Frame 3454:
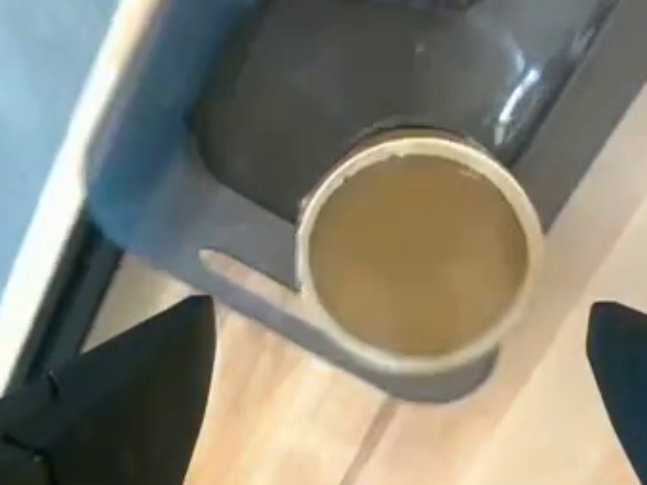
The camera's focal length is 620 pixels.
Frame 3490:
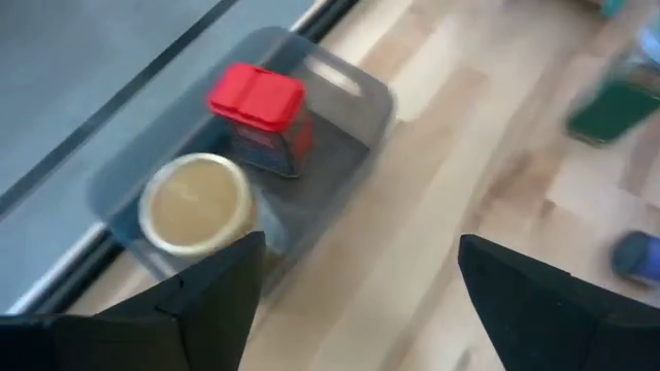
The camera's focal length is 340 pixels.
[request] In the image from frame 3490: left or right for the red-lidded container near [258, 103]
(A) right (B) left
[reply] (B)
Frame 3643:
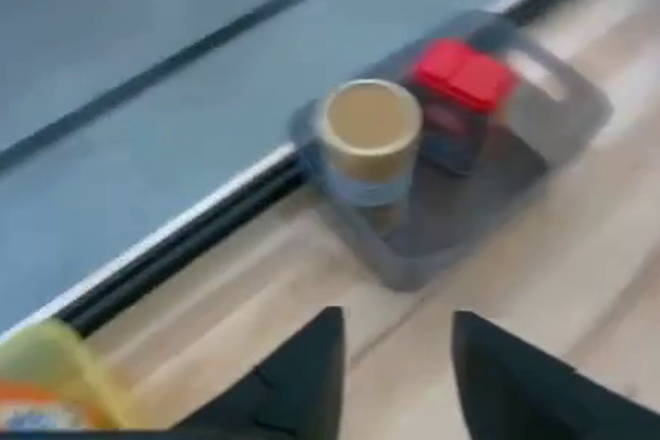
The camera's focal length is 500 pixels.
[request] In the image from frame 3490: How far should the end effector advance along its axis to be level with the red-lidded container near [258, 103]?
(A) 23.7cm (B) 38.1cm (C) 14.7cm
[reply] (C)
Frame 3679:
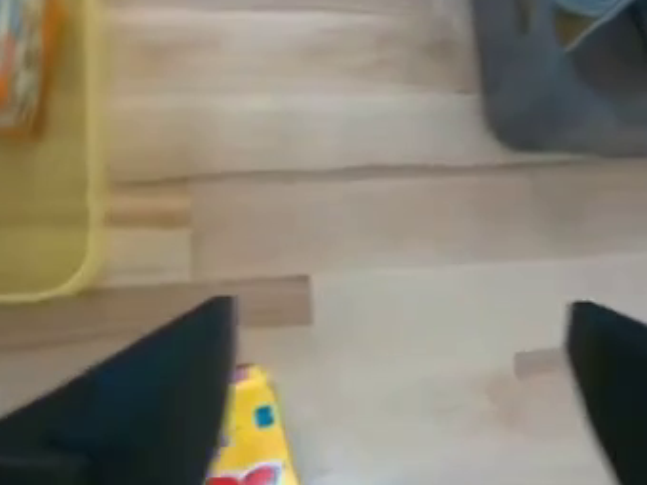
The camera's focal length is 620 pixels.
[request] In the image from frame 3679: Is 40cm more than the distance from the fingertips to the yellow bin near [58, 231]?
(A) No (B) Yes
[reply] (B)
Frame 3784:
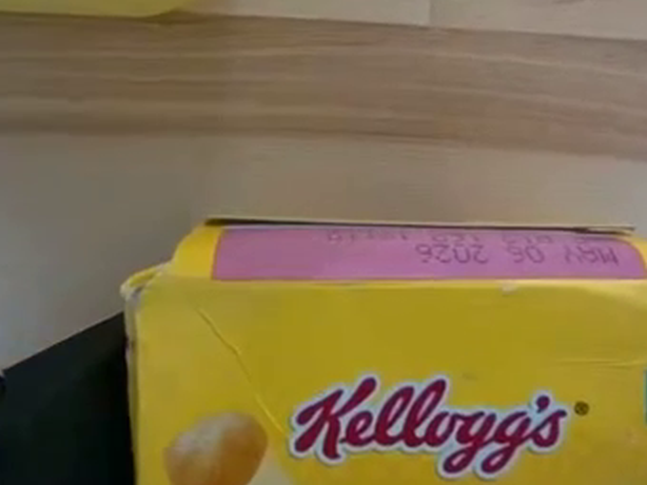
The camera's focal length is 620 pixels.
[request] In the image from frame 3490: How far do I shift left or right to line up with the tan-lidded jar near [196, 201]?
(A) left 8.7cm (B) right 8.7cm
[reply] (A)
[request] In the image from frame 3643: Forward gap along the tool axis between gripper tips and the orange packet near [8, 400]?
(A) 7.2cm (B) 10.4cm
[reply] (B)
